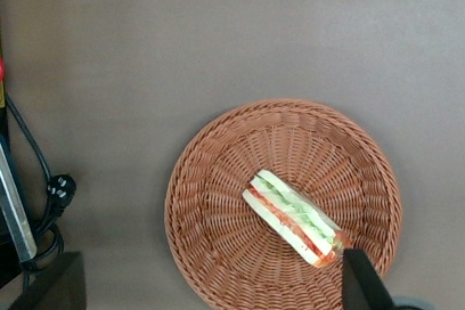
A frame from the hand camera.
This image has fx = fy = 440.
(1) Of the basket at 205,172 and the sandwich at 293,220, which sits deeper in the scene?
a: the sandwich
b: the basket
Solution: b
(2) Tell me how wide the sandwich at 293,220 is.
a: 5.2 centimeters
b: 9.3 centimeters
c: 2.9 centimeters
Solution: a
